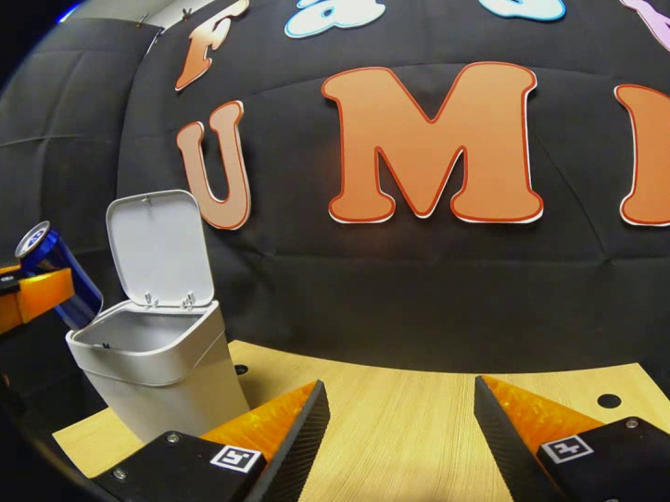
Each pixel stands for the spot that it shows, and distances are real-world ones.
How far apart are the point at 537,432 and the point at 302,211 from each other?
52.4cm

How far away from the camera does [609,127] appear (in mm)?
283

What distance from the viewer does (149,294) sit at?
17.51 inches

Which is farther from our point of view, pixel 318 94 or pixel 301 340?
pixel 301 340

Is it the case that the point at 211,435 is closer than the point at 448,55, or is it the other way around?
the point at 211,435

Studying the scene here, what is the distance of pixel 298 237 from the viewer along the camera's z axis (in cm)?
57.2

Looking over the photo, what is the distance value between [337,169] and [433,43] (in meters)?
0.324

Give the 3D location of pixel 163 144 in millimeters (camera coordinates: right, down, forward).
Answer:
(-516, -341, 712)

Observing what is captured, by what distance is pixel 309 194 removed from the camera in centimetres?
53.6

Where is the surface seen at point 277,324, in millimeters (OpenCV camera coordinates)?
(-141, 196, 681)

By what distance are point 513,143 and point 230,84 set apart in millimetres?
621

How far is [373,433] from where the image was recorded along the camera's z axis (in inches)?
15.65

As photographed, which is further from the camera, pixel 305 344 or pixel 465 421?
pixel 305 344

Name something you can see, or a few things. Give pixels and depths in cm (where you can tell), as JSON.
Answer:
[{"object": "wooden table", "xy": [406, 467], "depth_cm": 31.0}, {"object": "can", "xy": [76, 278]}]

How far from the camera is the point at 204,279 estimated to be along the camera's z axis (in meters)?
0.427

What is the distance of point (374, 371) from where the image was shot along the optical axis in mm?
589

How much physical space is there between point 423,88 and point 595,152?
1.014 feet

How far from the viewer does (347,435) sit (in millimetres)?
400
